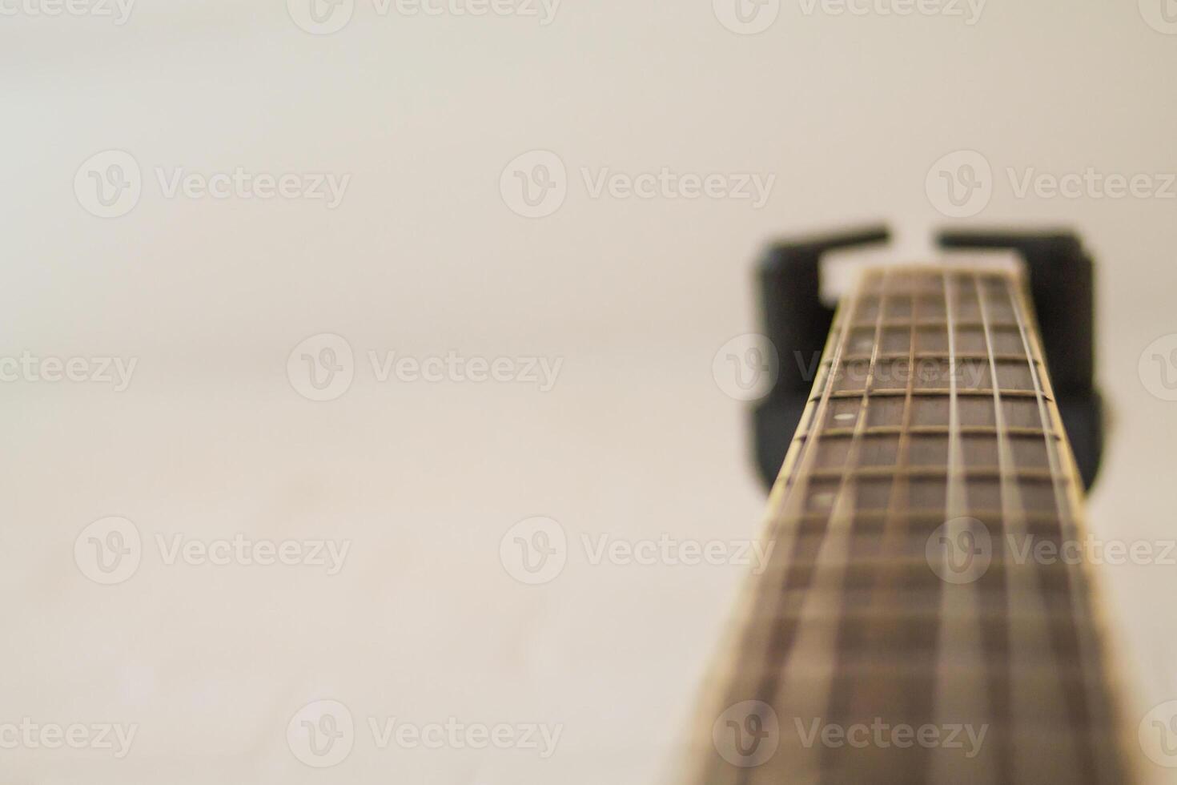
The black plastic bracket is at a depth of 15.7 inches.
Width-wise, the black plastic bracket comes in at 3.3 inches.
